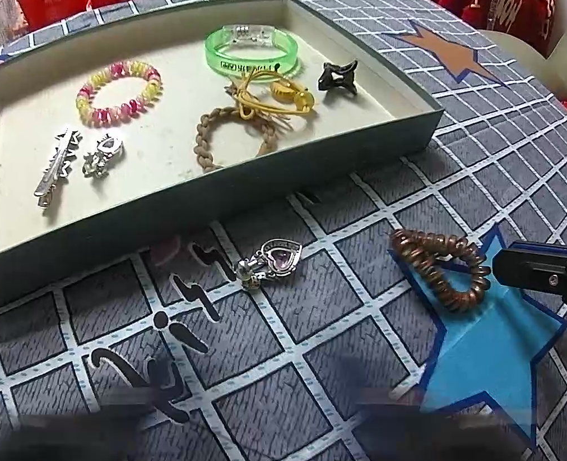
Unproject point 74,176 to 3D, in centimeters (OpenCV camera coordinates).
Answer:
(-12.0, -3.2, 17.2)

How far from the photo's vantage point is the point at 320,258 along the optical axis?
166 mm

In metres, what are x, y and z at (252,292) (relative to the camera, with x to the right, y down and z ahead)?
(-0.013, 0.028, 0.152)

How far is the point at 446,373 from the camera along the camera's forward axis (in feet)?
0.46

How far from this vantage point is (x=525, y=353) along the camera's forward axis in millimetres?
149

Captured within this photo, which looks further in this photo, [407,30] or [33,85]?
[407,30]

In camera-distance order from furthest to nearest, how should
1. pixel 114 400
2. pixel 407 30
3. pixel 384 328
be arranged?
pixel 407 30, pixel 384 328, pixel 114 400

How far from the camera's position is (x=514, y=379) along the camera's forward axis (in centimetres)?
14.1

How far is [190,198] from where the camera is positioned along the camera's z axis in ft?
0.48

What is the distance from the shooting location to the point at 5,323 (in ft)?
0.40

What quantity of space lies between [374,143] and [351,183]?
0.03m

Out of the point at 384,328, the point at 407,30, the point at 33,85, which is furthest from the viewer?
the point at 407,30

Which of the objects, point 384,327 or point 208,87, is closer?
point 384,327

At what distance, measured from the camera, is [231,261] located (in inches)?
6.27

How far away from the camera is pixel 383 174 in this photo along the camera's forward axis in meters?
0.20

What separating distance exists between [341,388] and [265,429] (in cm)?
3.6

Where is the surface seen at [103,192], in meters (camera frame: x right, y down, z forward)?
(-0.097, -0.021, 0.169)

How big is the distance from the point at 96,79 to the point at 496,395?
0.33m

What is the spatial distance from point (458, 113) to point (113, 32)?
304 mm

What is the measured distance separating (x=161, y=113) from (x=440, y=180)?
0.19 metres

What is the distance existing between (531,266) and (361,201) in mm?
99

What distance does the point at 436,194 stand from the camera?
0.662ft

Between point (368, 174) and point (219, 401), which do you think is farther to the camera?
point (368, 174)
